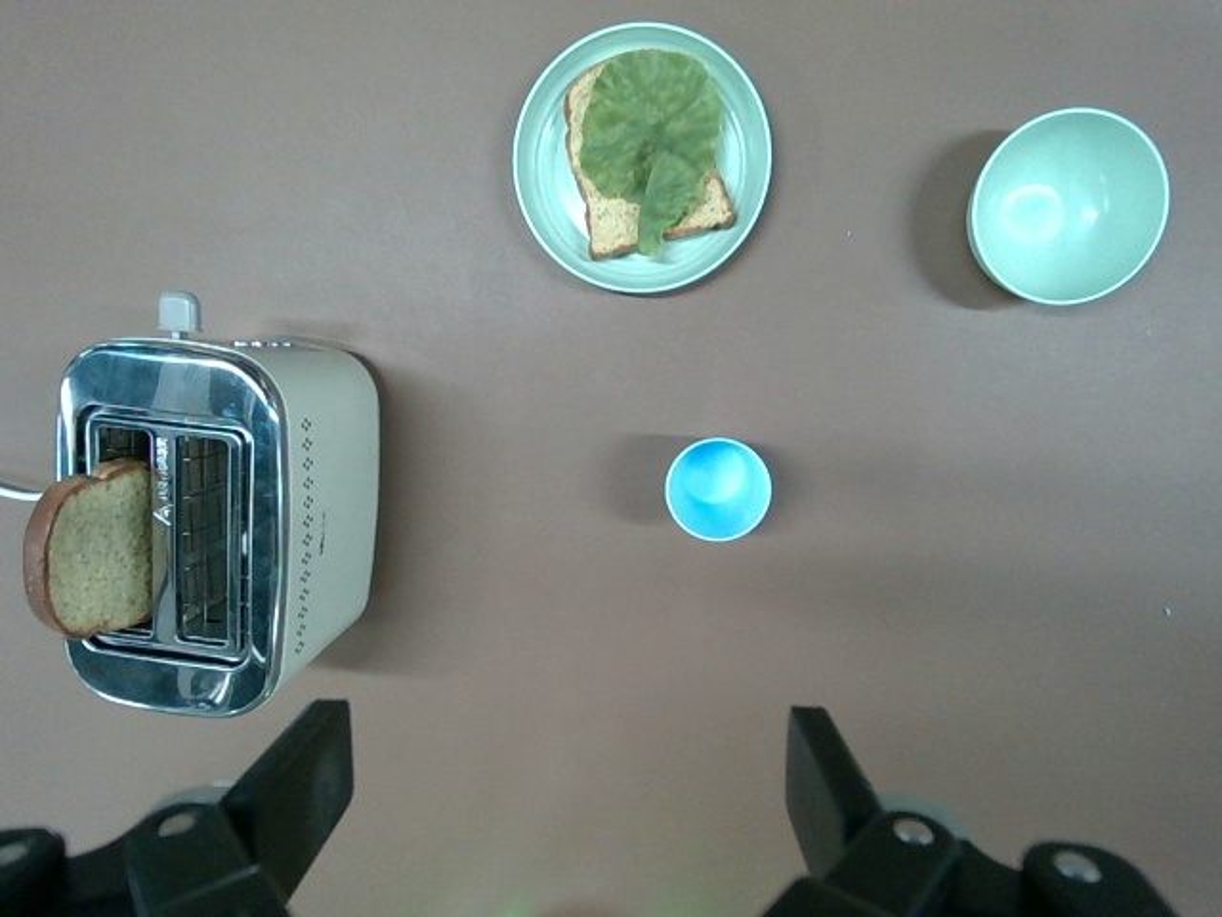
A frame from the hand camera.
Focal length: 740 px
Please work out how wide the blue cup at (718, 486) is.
around 8.6 centimeters
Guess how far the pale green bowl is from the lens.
around 56.0 centimeters
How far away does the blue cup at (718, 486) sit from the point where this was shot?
around 62.1 centimeters
